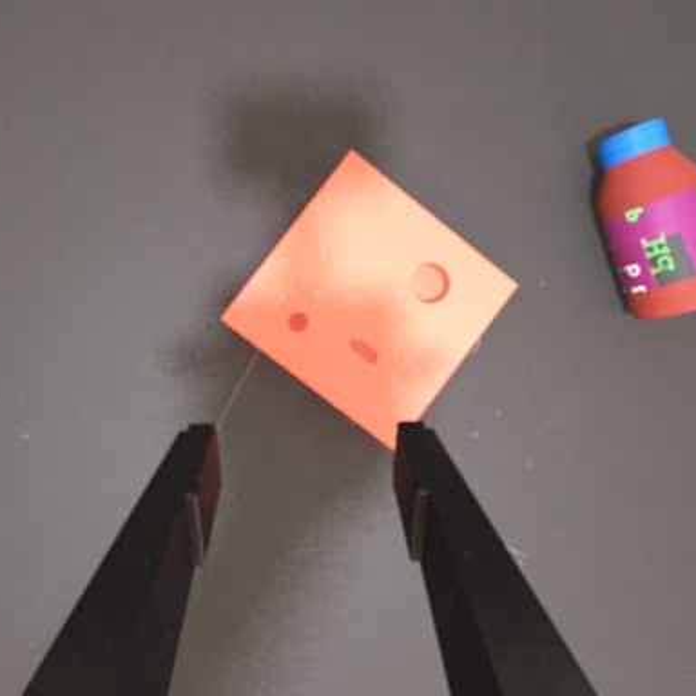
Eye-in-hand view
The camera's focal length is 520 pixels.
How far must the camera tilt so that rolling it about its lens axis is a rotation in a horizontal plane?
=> 8 deg.
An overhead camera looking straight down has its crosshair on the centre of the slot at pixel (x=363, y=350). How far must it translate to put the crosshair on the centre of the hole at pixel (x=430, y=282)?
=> 5 cm.
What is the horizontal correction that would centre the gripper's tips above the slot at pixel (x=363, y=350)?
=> 4 cm.
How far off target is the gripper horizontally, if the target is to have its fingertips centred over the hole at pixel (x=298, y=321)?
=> 4 cm.
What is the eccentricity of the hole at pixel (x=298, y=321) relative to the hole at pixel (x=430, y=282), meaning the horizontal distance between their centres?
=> 7 cm.
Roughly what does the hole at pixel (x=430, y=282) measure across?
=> 2 cm.
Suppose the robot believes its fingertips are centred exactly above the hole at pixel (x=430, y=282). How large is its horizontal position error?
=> 9 cm.
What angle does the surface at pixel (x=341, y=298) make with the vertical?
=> 90 deg.
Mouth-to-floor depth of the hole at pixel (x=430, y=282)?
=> 1 cm.
